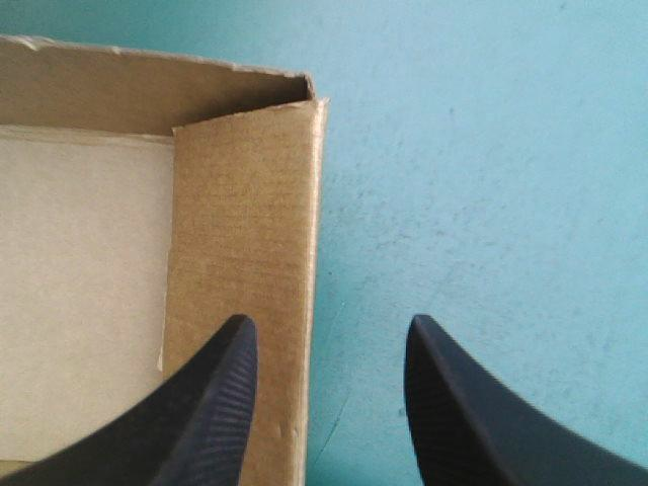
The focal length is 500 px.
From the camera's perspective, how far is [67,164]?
277 mm

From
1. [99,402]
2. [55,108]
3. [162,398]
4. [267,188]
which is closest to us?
[162,398]

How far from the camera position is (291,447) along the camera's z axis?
0.181m

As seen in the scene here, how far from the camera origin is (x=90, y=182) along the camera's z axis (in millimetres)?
279

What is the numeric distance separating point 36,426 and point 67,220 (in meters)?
0.113

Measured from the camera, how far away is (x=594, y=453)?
6.7cm

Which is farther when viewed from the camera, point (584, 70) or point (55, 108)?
point (584, 70)

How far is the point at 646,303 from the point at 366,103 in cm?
20.6

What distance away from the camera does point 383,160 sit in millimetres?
292

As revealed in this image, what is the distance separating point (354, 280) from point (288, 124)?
0.434 ft

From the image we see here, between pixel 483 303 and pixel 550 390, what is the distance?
6.4 centimetres

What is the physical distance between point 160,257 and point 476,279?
18.2 centimetres

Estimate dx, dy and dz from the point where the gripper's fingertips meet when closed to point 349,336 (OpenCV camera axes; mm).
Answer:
(14, 36, 168)

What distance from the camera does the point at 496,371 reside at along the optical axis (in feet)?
0.968

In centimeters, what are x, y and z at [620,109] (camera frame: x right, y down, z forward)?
(17.9, -6.6, 30.4)

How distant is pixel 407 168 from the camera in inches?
11.54

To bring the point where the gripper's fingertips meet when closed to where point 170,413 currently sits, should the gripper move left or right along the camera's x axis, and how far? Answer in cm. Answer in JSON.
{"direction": "left", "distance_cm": 2.5}

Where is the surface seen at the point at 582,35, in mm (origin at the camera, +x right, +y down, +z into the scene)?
(156, -110, 304)

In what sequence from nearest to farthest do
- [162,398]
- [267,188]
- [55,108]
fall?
[162,398] < [267,188] < [55,108]

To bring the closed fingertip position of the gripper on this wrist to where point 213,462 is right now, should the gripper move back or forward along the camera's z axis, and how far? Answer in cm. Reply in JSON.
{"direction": "back", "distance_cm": 4.0}

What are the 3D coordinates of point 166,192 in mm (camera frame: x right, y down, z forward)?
(-88, -15, 281)

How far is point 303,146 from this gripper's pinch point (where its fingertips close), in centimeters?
8.1

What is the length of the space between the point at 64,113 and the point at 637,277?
1.085 feet

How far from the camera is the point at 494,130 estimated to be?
0.297 m

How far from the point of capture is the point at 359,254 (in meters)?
0.291

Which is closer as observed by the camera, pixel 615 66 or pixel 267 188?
pixel 267 188

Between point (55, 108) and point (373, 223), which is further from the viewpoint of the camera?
point (373, 223)
